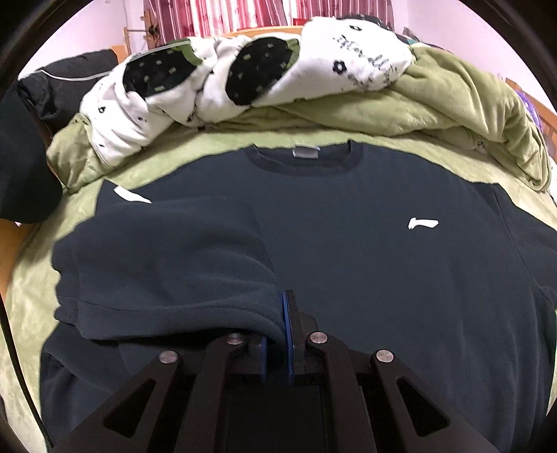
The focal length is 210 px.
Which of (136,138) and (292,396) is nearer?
(292,396)

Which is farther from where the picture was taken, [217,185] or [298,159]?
[298,159]

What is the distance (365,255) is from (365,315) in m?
0.054

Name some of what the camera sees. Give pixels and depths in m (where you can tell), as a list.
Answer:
- dark navy sweatshirt (366, 265): 0.166 m
- green bedspread (24, 314)

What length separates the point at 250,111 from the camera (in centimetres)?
35.0

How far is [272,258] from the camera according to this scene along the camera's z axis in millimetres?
177

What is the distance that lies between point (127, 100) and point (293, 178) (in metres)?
0.348

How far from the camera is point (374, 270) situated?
0.162 meters

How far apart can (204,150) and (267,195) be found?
19.4cm

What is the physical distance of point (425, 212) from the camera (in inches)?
7.74

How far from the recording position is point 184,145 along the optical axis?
365 mm

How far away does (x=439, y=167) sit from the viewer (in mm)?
253

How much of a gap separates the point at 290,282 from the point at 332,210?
0.296 ft

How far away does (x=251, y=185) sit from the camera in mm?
242

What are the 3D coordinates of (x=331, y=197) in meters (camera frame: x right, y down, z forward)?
(0.061, -0.048, 0.221)

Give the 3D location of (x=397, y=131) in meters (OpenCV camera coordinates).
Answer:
(0.228, -0.206, 0.314)

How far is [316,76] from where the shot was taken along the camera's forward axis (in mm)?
257
